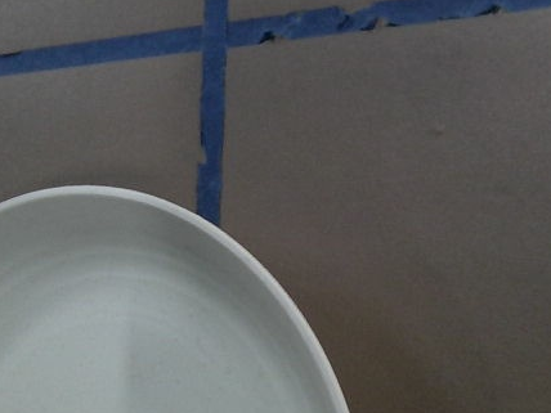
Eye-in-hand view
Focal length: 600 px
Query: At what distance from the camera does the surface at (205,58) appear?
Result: approximately 22.0 cm
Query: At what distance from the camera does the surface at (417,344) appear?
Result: approximately 17.6 cm
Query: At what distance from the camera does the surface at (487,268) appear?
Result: approximately 17.2 cm
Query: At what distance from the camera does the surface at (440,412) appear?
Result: approximately 17.0 cm
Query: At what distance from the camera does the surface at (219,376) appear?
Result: approximately 19.5 cm
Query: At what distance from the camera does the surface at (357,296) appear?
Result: approximately 18.5 cm
